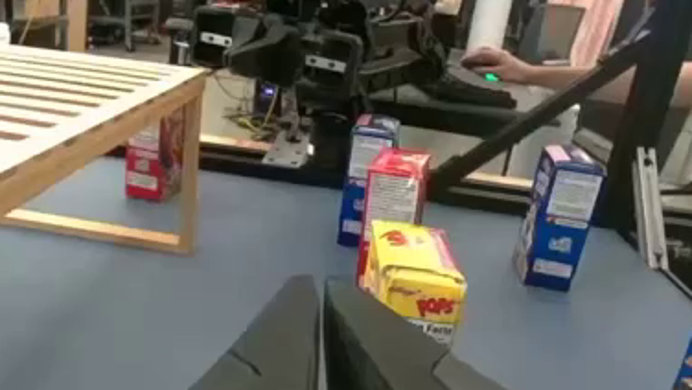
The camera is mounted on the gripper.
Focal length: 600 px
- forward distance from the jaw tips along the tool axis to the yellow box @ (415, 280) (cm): 15.1
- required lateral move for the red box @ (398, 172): right
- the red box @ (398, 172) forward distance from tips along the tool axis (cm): 32.7
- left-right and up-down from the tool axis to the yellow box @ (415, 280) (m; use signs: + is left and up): -0.058, -0.075
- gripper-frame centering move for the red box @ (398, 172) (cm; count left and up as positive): -8.7, -7.8
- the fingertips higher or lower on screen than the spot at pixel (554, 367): higher
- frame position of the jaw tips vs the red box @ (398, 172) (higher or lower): lower
